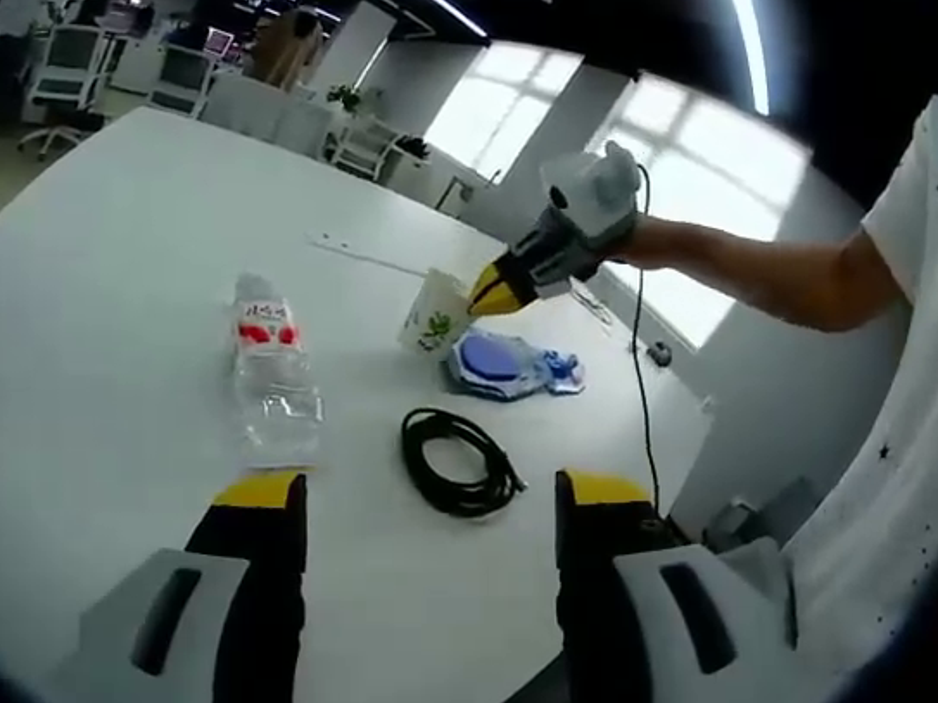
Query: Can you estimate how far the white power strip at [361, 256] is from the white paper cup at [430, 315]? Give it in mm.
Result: 275mm
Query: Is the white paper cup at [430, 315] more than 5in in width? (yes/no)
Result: No
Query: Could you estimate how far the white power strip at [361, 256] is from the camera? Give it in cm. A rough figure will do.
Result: 59cm
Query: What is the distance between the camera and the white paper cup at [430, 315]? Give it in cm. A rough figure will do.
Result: 36cm
